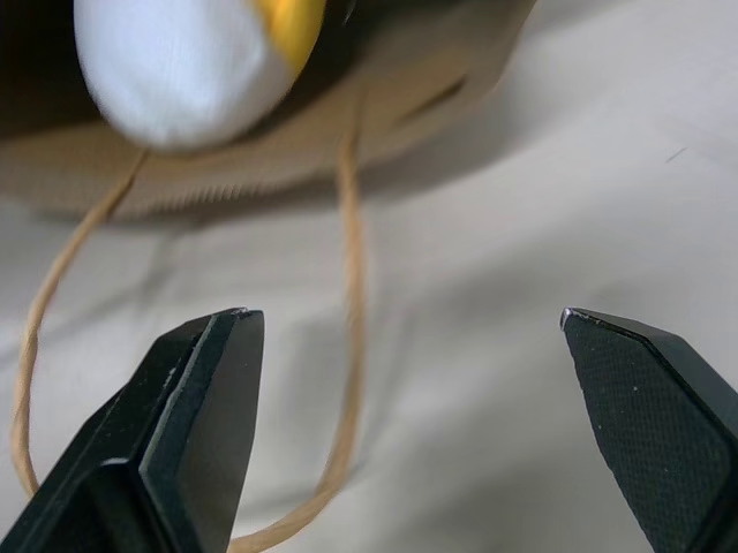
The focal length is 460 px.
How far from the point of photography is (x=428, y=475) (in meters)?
0.108

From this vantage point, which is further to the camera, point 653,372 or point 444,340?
point 444,340

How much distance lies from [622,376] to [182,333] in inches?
2.99

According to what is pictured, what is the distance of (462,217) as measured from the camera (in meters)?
0.145

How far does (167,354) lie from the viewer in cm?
6.9

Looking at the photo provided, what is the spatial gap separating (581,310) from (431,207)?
6.3cm

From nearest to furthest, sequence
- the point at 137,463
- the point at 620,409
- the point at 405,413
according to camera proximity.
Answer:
the point at 137,463, the point at 620,409, the point at 405,413

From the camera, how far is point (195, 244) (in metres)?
0.149

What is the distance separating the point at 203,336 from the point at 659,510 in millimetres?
76

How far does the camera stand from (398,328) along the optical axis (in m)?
0.129

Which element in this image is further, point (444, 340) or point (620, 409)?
point (444, 340)

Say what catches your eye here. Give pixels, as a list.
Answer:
- egg plush (185, 65)

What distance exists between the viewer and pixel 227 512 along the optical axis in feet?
0.232

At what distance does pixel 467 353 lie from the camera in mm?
123

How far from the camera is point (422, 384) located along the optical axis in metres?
0.121

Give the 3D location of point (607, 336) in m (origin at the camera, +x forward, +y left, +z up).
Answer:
(0.084, -0.046, -0.011)

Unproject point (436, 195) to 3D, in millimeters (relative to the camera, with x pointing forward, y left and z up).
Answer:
(149, -24, 27)
